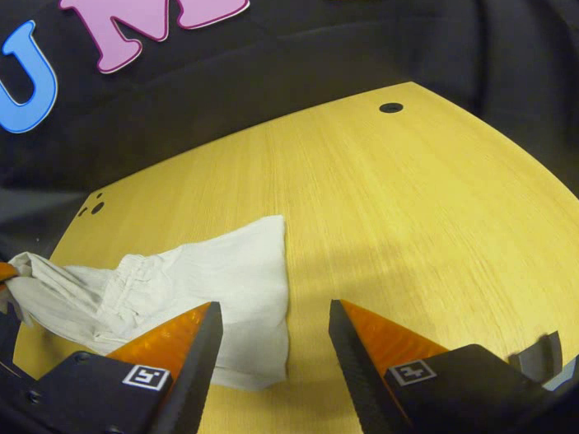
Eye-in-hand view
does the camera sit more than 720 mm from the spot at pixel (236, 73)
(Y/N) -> N.
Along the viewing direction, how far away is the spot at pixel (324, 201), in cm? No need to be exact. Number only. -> 39
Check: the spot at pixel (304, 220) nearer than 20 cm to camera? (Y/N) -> N.
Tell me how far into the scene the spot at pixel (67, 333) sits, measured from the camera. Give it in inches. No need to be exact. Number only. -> 10
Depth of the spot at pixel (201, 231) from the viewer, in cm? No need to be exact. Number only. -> 43
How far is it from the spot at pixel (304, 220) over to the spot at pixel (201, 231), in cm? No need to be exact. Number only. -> 18
